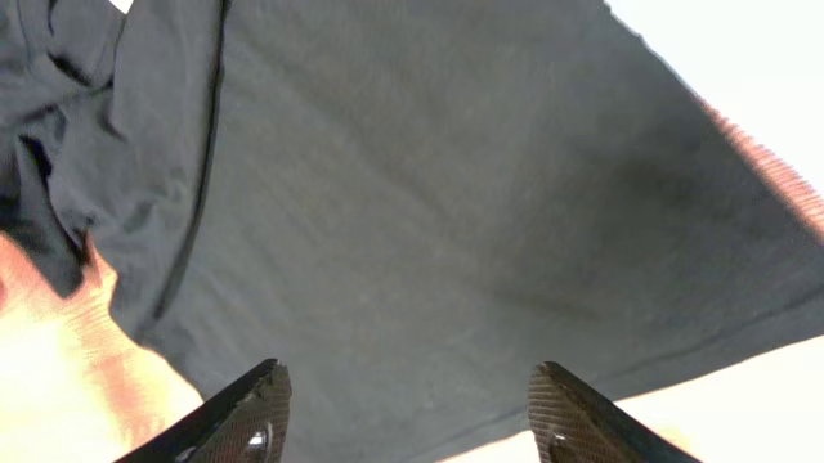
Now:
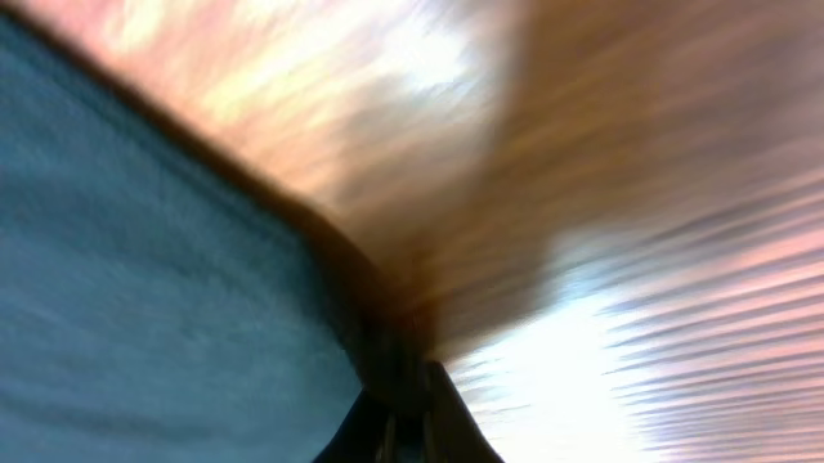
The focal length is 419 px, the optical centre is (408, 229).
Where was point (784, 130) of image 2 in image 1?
[505, 164]
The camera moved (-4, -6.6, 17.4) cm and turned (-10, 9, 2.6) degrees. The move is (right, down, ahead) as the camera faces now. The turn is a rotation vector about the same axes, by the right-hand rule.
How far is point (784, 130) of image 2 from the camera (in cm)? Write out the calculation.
Match in image 1: (505, 164)
Lens distortion: small
With the camera's turn undone = (505, 164) rotated by (10, -9, -2.6) degrees = (435, 86)
Shift in x = 435 - 784 = -349 px
Pixels from centre = 435 - 408 = 27 px
Depth = (focal length × move right - pixels from centre × move ahead) / shift = (419 × (-4) - 27 × 17.4) / (-349) = (-1676 - 469.8) / (-349) = -2145.8 / (-349) = 6.1 cm
